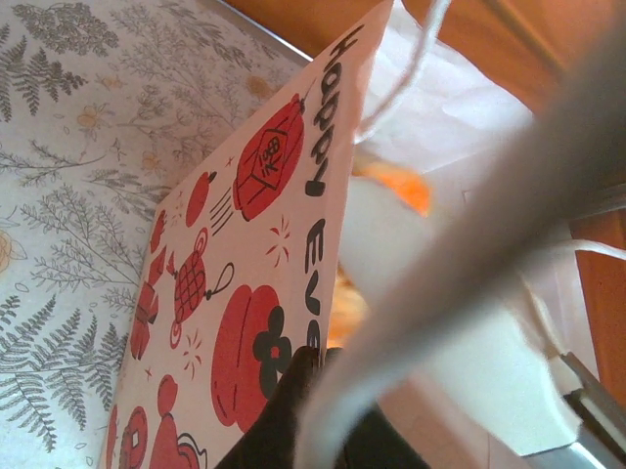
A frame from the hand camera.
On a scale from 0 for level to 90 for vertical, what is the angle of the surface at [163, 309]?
88 deg
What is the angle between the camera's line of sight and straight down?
39 deg
